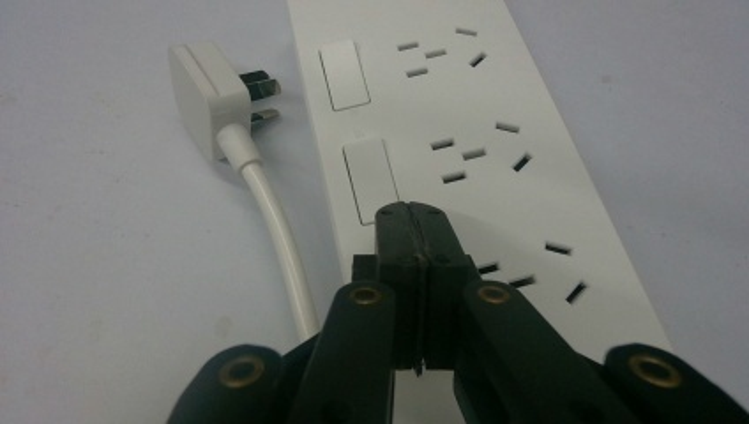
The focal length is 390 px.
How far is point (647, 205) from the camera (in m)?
0.147
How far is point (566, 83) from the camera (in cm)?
16.8
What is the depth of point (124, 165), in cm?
16.4
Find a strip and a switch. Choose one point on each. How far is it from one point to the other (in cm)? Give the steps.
Strip: pixel (493, 106), depth ~ 13.6 cm
Switch: pixel (368, 181), depth ~ 12.9 cm
Gap in the image plane ~ 5.2 cm
Depth gap = 13.6 - 12.9 = 0.7 cm
Distance = sqrt(gap in the image plane**2 + depth gap**2) = sqrt(5.2**2 + 0.7**2) = 5.2 cm
